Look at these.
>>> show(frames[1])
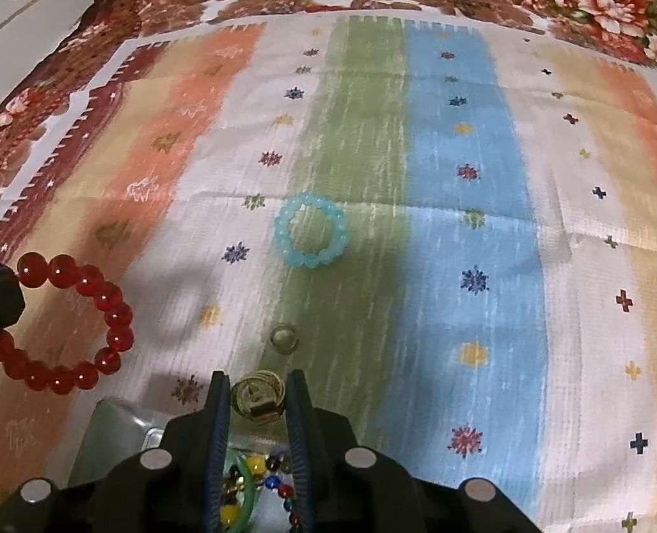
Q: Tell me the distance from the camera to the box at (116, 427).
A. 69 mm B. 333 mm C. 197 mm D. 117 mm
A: C
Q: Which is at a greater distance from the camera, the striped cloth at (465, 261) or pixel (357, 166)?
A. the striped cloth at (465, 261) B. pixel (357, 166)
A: B
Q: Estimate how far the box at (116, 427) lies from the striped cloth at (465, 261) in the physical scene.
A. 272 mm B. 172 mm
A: A
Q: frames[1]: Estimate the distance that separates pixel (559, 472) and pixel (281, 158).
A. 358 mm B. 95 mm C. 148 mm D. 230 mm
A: A
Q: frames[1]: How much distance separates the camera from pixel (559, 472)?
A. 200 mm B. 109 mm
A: A
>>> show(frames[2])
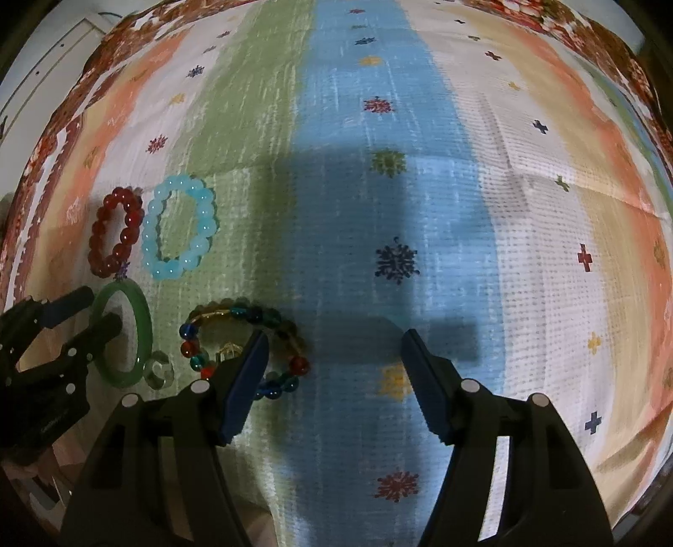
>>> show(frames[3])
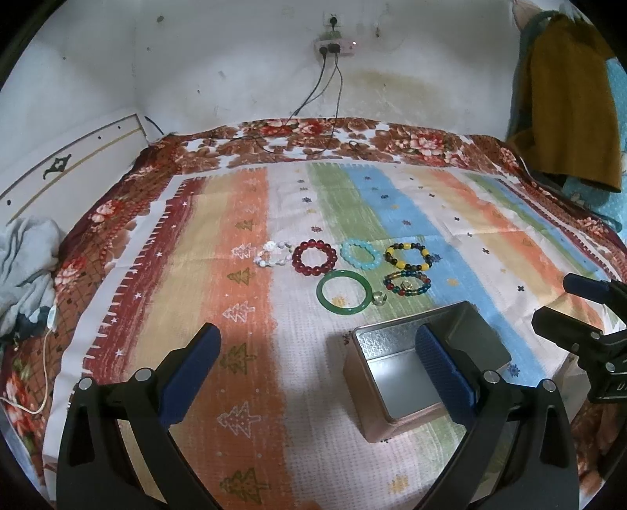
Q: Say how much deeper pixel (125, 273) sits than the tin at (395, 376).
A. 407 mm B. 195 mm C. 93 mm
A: C
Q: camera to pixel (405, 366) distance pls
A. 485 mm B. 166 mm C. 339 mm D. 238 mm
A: D
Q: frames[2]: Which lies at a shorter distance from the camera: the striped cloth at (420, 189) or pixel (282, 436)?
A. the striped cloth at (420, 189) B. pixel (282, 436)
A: B
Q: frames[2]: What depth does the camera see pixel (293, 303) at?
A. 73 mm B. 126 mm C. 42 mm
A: B
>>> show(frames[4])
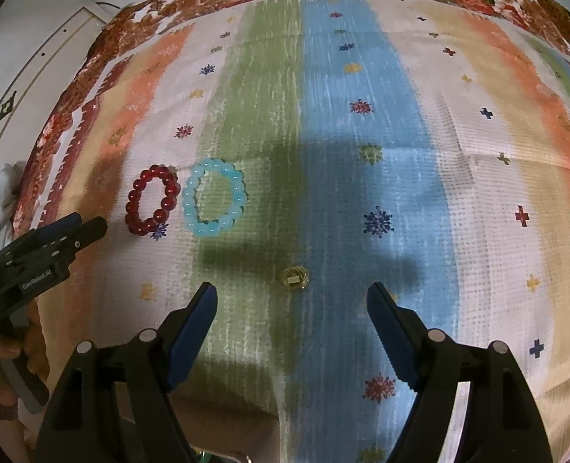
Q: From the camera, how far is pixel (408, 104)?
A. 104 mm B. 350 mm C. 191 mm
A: C
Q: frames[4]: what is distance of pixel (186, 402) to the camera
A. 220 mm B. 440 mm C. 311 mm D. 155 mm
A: D
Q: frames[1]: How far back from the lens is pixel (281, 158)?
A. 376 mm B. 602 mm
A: A
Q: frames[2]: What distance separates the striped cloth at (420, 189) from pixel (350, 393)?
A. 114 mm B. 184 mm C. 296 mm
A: A
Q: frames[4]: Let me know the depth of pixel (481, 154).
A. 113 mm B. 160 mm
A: B
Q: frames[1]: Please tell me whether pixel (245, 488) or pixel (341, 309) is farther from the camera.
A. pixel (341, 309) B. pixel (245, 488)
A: A
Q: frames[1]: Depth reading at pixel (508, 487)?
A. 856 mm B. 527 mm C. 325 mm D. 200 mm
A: D
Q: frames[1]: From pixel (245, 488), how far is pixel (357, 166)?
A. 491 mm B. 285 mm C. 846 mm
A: B
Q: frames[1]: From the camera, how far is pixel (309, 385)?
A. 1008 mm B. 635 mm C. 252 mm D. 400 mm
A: C
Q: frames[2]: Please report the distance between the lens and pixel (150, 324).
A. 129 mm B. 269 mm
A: A
